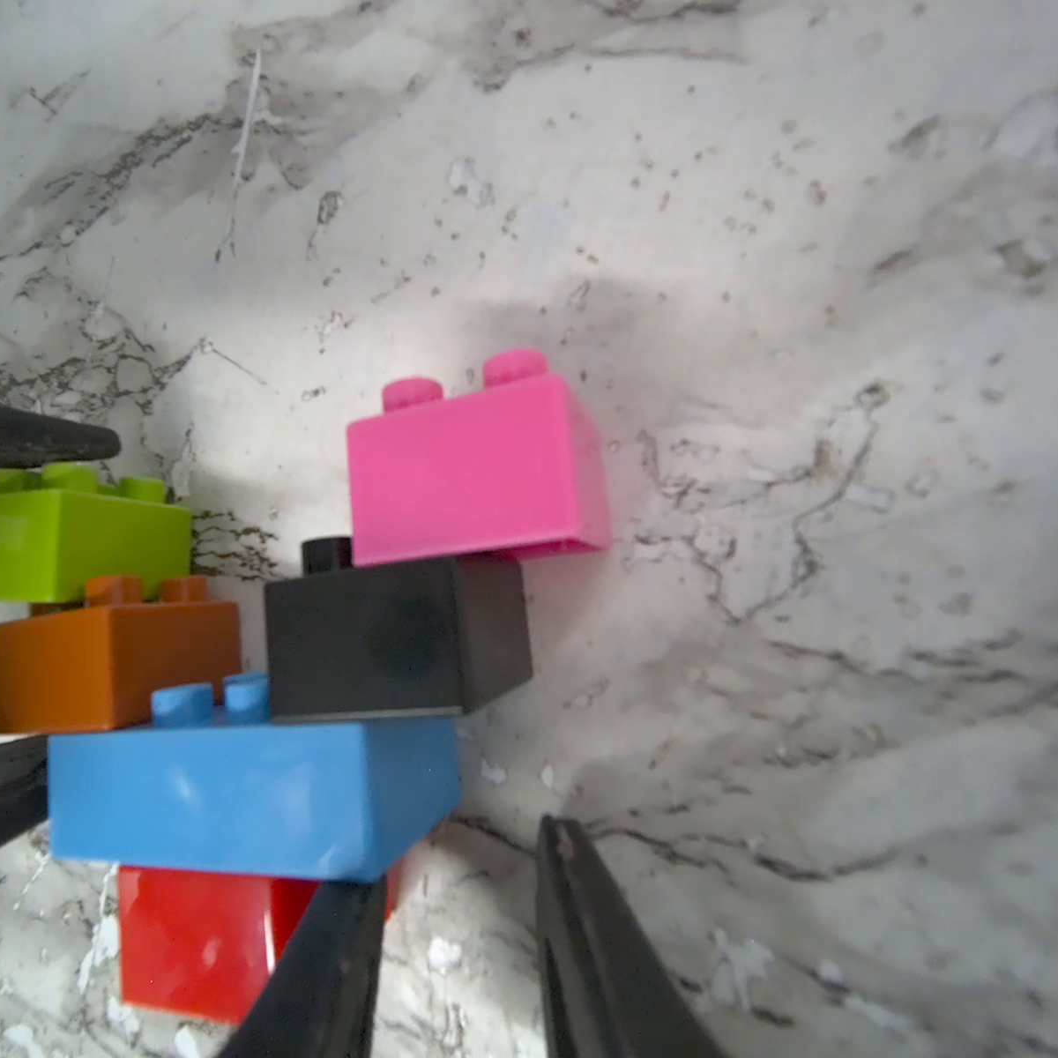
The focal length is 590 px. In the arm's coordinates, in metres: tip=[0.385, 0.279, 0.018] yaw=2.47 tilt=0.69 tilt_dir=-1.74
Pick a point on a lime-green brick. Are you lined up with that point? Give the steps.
Lime-green brick: at (58, 531)
Spot straight below the gripper: (472, 841)
Error right in the image: about -0.068 m
Error up in the image: about 0.051 m
Image right, in the arm's axes = (cos(yaw), sin(yaw)) = (cos(2.47), sin(2.47)) = (-0.783, 0.622)
Image up, in the arm's axes = (-sin(yaw), cos(yaw)) = (-0.622, -0.783)
Move = error right * image right + error up * image up = -0.068 * (-0.783, 0.622) + 0.051 * (-0.622, -0.783) = (0.022, -0.082) m
New position = tip + move = (0.385, 0.279) + (0.022, -0.082) = (0.407, 0.197) m
Length of the move = sqrt(0.022^2 + (-0.082)^2) = 0.085 m
Lined up (within 0.02 m)? 0.085 >= 0.02, so no
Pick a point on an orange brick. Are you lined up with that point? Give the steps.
Orange brick: at (82, 666)
Spot straight below the gripper: (472, 841)
Error right in the image: about -0.059 m
Error up in the image: about 0.029 m
Image right, in the arm's axes = (cos(yaw), sin(yaw)) = (cos(2.47), sin(2.47)) = (-0.783, 0.622)
Image up, in the arm's axes = (-sin(yaw), cos(yaw)) = (-0.622, -0.783)
Move = error right * image right + error up * image up = -0.059 * (-0.783, 0.622) + 0.029 * (-0.622, -0.783) = (0.028, -0.059) m
New position = tip + move = (0.385, 0.279) + (0.028, -0.059) = (0.413, 0.220) m
Length of the move = sqrt(0.028^2 + (-0.059)^2) = 0.065 m
Lined up (within 0.02 m)? 0.065 >= 0.02, so no
